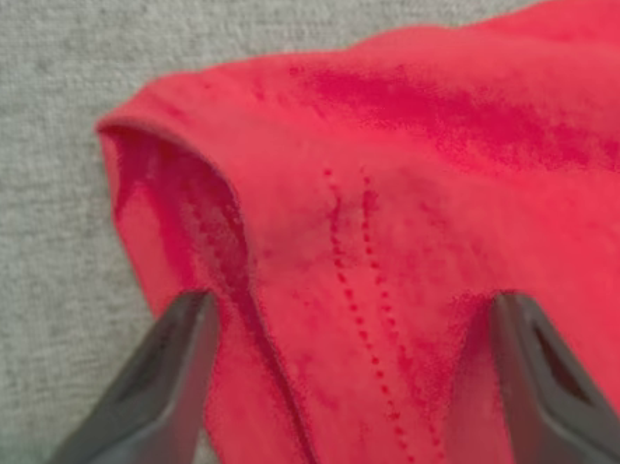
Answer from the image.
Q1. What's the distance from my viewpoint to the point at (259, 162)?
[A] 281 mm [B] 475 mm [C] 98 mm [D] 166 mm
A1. C

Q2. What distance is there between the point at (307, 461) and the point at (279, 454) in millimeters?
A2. 4 mm

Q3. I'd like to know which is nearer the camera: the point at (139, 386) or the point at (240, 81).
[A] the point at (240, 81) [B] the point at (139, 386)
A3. B

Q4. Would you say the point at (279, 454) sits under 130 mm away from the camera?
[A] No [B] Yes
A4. B

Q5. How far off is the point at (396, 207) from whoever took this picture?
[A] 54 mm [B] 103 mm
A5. B

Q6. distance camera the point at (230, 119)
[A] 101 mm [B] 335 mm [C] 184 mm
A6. A

